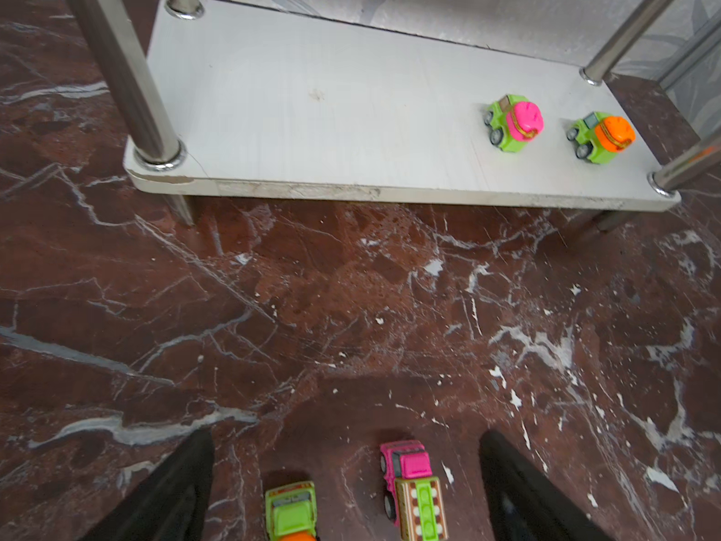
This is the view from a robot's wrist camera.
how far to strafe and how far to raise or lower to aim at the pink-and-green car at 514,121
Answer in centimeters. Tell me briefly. Slide 14.4 centimeters right and 7.9 centimeters up.
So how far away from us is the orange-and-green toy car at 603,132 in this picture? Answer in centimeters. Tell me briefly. It's 28.3 centimeters away.
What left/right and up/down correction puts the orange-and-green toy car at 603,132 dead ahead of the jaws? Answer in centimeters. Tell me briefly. 23.7 centimeters right and 6.9 centimeters up.
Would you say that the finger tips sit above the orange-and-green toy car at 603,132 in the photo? No.
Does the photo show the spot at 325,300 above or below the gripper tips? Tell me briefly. The spot at 325,300 appears above the gripper tips in the photo.
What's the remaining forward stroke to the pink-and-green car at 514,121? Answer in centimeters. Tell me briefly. Still 22.6 centimeters.
